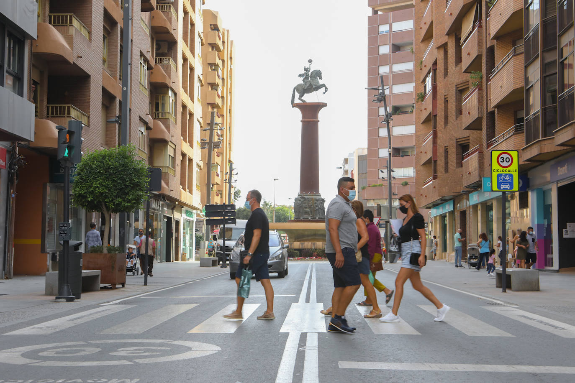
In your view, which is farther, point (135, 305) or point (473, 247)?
point (473, 247)

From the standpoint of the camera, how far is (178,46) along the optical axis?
1745 inches

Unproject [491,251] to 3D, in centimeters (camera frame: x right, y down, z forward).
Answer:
(726, 216, 2456)

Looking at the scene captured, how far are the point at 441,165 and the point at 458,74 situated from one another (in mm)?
5794

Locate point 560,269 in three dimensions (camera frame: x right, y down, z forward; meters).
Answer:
(10.31, 2.96, 26.00)

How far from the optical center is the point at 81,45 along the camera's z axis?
25.0 meters

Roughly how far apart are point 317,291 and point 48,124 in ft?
38.0

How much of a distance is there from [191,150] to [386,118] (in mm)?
15987

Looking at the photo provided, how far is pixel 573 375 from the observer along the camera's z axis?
580cm

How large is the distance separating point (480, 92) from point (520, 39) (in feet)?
12.2

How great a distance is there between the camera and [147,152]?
123 ft

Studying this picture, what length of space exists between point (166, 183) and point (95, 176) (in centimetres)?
2361

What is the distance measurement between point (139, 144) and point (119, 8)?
280 inches

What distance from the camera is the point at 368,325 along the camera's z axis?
29.5 ft

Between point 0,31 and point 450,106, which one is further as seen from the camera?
point 450,106

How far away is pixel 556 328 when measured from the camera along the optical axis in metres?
9.05

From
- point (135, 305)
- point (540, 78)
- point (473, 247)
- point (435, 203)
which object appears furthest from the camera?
point (435, 203)

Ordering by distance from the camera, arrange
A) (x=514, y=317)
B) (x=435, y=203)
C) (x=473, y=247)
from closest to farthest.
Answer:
(x=514, y=317) → (x=473, y=247) → (x=435, y=203)

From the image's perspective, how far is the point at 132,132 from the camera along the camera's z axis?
109 ft

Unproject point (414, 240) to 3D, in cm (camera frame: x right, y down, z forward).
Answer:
(172, 67, 931)

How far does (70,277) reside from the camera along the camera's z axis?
13289mm

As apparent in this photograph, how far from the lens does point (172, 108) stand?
140 ft

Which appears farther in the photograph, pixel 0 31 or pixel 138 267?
pixel 138 267
